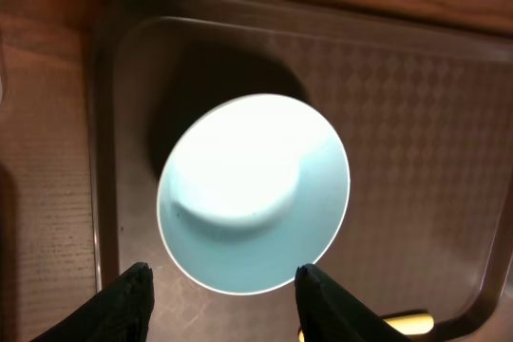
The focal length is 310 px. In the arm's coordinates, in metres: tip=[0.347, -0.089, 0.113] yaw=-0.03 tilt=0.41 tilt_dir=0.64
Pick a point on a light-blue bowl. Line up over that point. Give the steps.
Light-blue bowl: at (254, 188)
Spot straight below the gripper: (169, 196)
Error right in the image ≈ 0.063 m
Error up in the image ≈ -0.005 m (as if seen from straight overhead; perspective puts the point's pixel above the landing spot)
Image right, in the arm's axes = (cos(yaw), sin(yaw)) = (cos(-0.03), sin(-0.03)) = (1.000, -0.030)
Image up, in the arm's axes = (-sin(yaw), cos(yaw)) = (0.030, 1.000)
Move = error right × image right + error up × image up = 0.063 × (1.000, -0.030) + (-0.005) × (0.030, 1.000) = (0.063, -0.007) m
Goal = tip + move = (0.347, -0.089) + (0.063, -0.007) = (0.410, -0.096) m
Length of the move = √(0.063² + (-0.007)²) = 0.063 m
Already lined up (within 0.02 m)? 0.063 ≥ 0.02, so no
